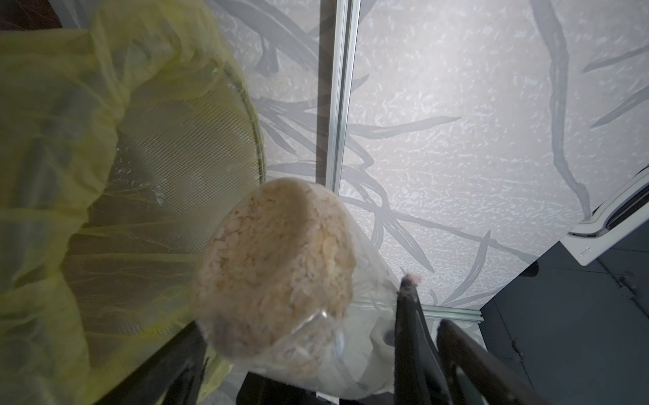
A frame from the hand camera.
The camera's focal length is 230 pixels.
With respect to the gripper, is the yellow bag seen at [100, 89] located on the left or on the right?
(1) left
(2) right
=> 1
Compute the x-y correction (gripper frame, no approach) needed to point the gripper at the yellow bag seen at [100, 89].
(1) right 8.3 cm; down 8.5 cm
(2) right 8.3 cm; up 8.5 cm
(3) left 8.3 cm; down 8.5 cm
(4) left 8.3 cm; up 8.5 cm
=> 4
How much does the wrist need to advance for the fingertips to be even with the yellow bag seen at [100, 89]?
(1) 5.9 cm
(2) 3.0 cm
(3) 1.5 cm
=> 2
